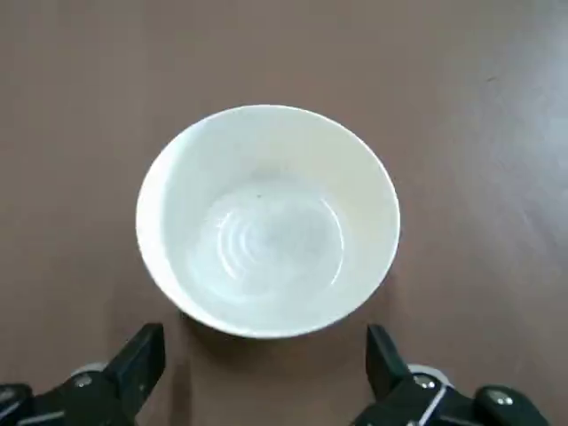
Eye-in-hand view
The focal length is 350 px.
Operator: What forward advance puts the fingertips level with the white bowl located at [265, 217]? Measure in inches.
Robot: 2.0
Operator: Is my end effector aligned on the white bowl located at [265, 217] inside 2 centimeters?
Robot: No.
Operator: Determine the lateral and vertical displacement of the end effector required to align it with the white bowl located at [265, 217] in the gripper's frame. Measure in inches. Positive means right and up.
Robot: -0.2, 1.8
